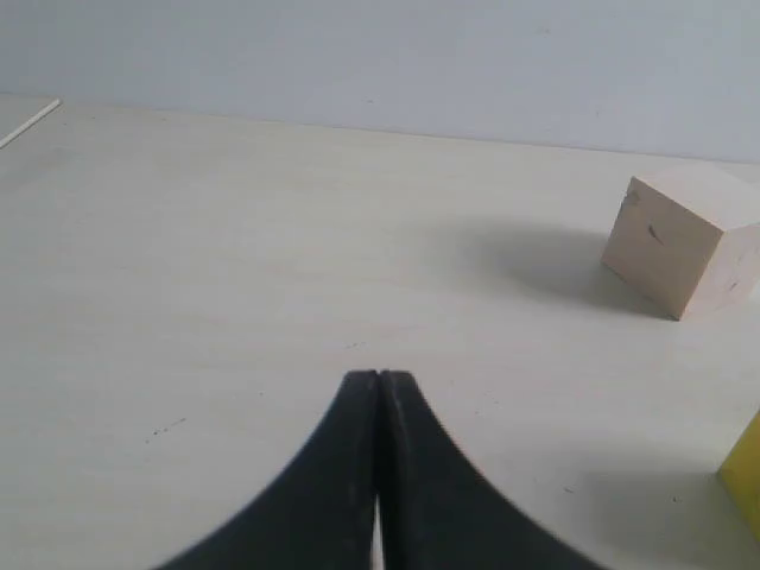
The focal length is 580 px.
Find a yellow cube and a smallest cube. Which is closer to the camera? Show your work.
Yellow cube: at (740, 472), depth: about 30.5 cm
Smallest cube: at (684, 240), depth: about 41.1 cm
Depths: 30.5 < 41.1
Closer: yellow cube
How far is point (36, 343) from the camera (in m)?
0.359
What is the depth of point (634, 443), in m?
0.334
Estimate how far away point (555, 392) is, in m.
0.360
